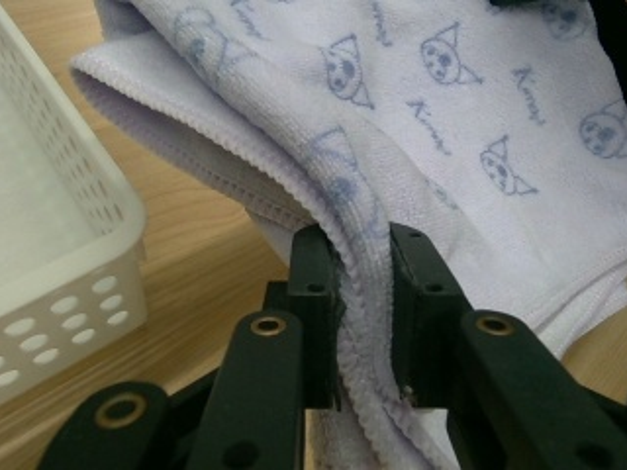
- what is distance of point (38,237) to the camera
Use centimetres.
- 23.1 centimetres or so.
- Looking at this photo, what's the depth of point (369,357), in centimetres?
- I'd say 9.0 centimetres.
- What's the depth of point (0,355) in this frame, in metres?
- Approximately 0.153 metres.
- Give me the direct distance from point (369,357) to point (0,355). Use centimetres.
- It's about 14.1 centimetres.
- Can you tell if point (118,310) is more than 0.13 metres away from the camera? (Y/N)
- Y
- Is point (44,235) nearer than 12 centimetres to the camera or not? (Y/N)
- N
